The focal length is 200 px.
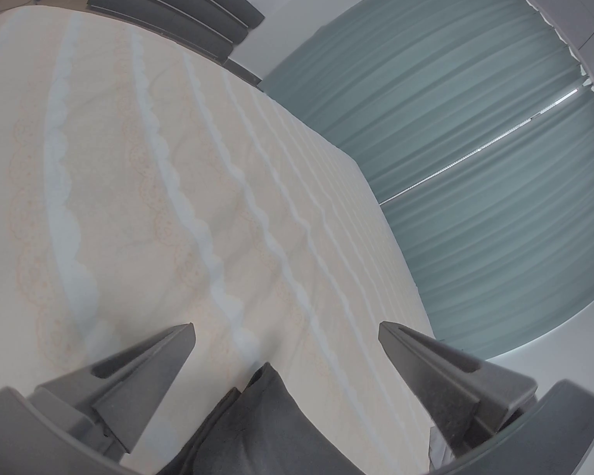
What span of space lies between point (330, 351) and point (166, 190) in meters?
0.21

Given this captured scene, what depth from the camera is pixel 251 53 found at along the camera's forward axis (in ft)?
4.30

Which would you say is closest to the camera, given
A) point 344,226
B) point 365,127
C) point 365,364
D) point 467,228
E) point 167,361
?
point 167,361

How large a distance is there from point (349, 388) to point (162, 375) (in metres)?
0.21

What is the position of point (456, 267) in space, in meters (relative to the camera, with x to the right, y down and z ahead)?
(1.207, 0.238, 1.296)

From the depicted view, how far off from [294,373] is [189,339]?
0.10m

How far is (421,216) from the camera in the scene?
1363 millimetres

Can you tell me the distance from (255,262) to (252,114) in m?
0.26

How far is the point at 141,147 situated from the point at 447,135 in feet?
5.61

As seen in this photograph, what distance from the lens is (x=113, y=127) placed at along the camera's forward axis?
0.10 meters

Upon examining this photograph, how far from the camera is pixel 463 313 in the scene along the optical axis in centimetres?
131.4

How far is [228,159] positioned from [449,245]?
1639mm

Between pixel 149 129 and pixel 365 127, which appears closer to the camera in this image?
pixel 149 129

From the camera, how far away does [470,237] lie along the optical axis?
3.957ft

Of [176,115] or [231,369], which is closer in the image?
[231,369]

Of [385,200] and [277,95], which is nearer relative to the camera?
[385,200]

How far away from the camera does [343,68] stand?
53.48 inches

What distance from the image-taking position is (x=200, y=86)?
202 millimetres

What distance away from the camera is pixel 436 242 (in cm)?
134.3

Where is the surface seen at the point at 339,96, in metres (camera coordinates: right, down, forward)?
(0.362, -1.169, 1.444)

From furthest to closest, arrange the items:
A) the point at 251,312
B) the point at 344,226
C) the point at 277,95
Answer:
the point at 277,95
the point at 344,226
the point at 251,312

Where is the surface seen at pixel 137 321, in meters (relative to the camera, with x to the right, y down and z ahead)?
(-0.078, 0.042, 0.078)

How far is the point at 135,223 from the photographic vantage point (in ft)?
0.31
